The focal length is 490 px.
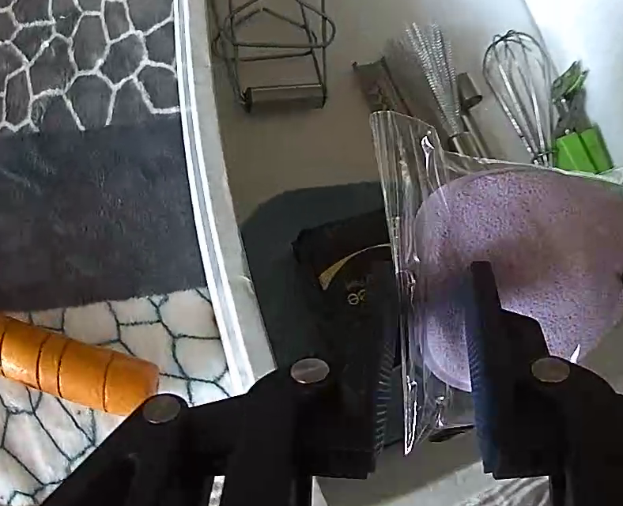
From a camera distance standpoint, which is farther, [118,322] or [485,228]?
[118,322]

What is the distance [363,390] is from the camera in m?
0.084

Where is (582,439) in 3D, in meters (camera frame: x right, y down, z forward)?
(0.038, 0.030, 0.062)

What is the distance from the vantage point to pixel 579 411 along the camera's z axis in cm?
6.8

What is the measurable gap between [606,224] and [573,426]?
8.7 centimetres

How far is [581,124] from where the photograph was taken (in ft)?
1.072

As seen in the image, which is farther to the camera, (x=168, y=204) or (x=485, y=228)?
(x=168, y=204)

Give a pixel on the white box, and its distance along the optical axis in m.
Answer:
[198, 40], 0.170 m

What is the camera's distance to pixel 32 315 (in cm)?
21.9

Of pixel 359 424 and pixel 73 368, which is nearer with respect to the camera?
pixel 359 424

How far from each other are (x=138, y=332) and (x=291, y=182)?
0.385 ft

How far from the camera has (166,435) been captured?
0.247ft

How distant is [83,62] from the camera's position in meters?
0.257

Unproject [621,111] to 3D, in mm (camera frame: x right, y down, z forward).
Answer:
(233, -102, 303)

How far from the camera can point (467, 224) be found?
124mm

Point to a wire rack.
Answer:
(269, 32)

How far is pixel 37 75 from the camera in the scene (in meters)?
0.246

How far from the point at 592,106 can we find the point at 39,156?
393 millimetres

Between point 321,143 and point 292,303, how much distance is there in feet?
0.341
